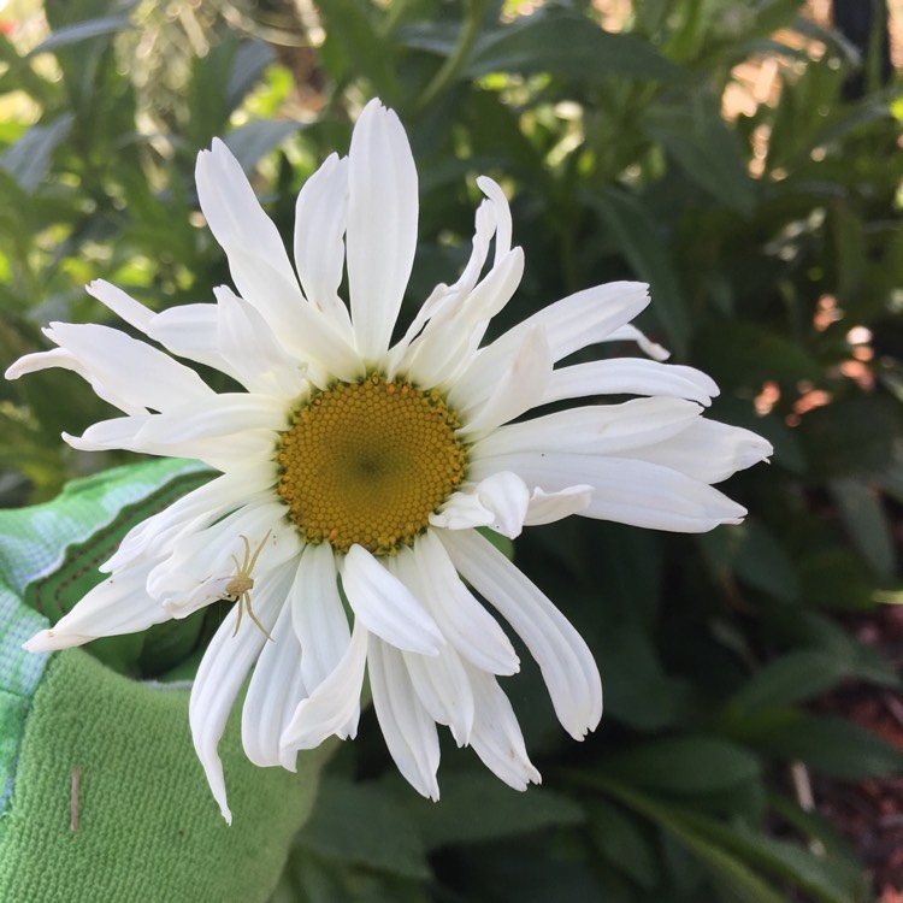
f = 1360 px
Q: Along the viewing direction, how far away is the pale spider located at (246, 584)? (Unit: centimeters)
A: 17.6 cm or so.
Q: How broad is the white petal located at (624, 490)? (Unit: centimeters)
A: Looks like 0.8 cm.
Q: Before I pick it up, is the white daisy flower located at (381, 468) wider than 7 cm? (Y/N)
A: Y
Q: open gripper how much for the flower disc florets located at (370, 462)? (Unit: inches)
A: About 1.0 in, judging by the image.
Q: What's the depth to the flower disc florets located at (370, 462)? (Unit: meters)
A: Roughly 0.191 m from the viewpoint.
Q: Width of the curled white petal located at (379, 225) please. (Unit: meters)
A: Something like 0.009 m.
